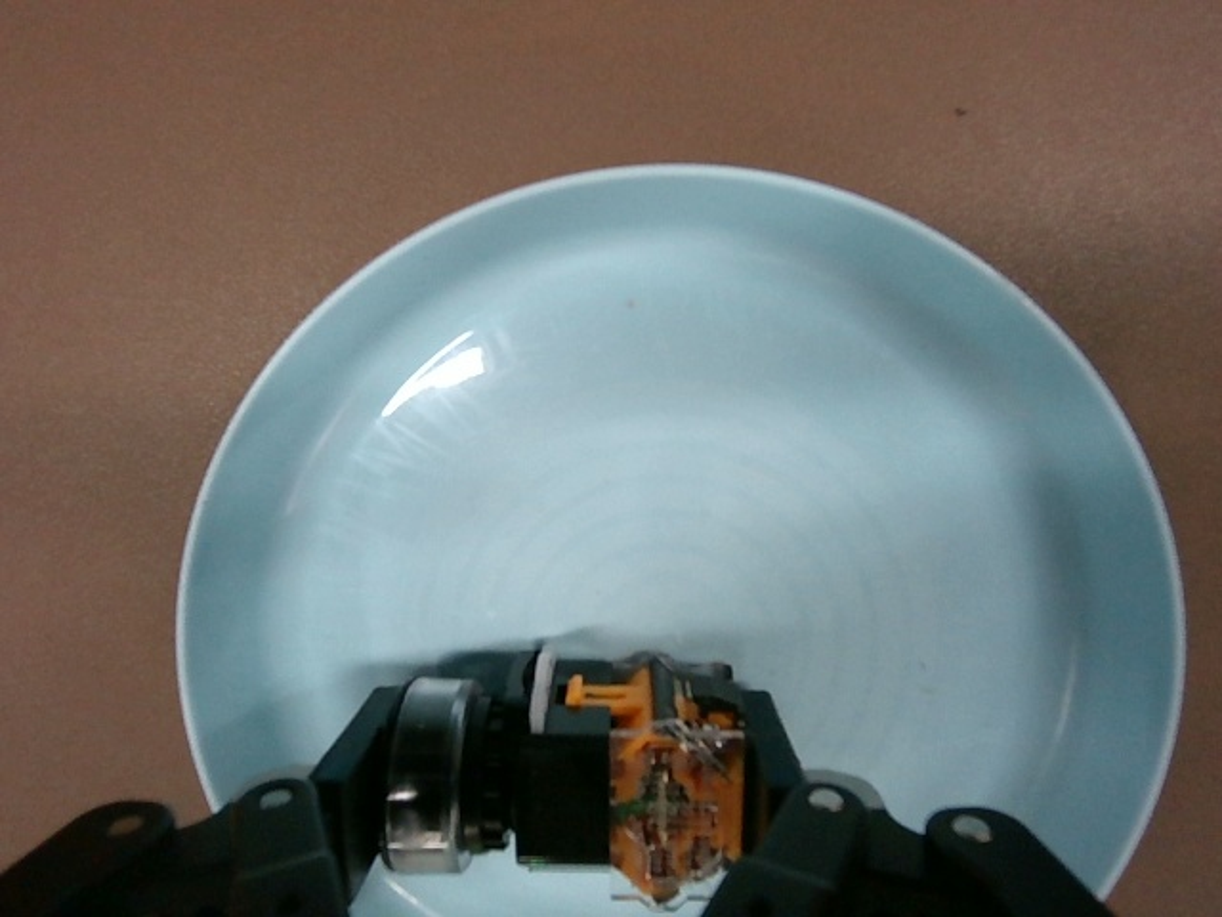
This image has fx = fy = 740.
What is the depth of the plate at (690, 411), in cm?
13.3
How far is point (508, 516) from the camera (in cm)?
15.0
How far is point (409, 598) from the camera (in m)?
0.154
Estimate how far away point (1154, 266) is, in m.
0.141
